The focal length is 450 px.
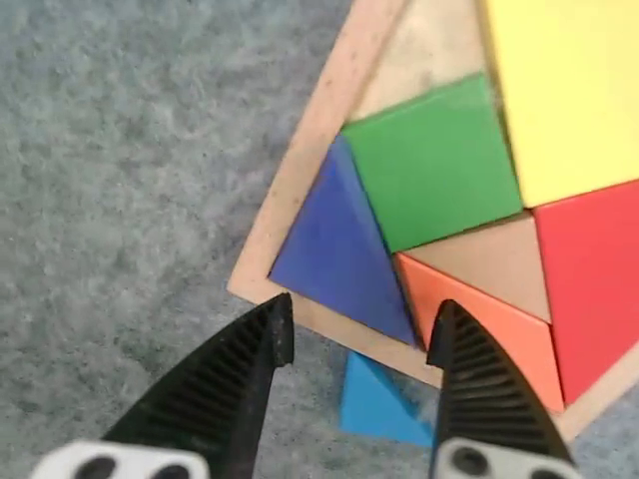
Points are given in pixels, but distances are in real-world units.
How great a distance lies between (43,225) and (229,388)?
0.10 meters

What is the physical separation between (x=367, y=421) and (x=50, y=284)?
0.12 metres

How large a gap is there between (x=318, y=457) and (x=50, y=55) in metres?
0.17

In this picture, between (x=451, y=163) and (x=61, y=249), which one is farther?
(x=61, y=249)

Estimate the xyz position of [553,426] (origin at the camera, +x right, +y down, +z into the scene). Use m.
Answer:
(0.041, 0.034, 0.083)

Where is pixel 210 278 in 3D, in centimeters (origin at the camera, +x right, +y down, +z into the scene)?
(-4.0, 1.3, 15.1)

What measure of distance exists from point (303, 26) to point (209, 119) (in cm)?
3.6

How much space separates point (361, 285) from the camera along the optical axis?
0.14m

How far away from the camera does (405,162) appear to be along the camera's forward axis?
117 millimetres

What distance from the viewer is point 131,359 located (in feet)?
0.55

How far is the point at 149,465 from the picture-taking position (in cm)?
7.2

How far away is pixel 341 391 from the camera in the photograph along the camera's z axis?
0.544ft

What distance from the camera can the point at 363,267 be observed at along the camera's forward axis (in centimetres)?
13.2

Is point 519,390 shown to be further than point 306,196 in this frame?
No

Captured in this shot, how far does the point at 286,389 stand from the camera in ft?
0.55

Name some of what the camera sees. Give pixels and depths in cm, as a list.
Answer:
- small light blue triangle (378, 403): 15.7 cm
- dark blue triangle (333, 244): 13.0 cm
- square wooden tray (300, 190): 12.4 cm
- green square (433, 164): 11.7 cm
- yellow triangle (569, 90): 10.7 cm

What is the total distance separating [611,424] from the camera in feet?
0.53

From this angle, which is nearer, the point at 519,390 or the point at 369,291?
the point at 519,390
